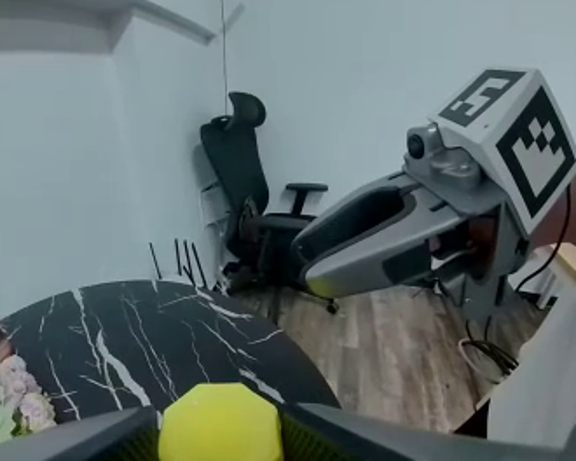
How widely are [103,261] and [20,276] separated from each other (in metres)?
0.32

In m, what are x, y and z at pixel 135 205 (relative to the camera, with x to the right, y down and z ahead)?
(-0.586, -0.118, 0.921)

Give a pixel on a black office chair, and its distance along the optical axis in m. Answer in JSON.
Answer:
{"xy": [238, 172], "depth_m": 1.291}

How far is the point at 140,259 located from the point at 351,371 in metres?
1.07

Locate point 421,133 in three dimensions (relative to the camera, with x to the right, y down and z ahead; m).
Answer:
(0.093, -0.067, 0.181)

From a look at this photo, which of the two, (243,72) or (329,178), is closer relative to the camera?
(243,72)

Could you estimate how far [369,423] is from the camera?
0.06 metres

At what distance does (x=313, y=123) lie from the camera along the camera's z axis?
146.3 cm

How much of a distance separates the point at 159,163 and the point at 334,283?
1025 mm

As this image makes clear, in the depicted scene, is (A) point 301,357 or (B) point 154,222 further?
(B) point 154,222

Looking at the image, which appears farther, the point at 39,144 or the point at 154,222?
the point at 154,222

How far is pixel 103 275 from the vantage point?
74.8 centimetres

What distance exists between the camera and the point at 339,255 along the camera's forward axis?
15.8cm

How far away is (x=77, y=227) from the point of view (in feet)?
2.09

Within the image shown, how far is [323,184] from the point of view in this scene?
5.261 feet

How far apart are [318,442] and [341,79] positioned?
157.3cm

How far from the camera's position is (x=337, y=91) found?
1.39m

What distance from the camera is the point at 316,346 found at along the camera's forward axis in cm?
125.4
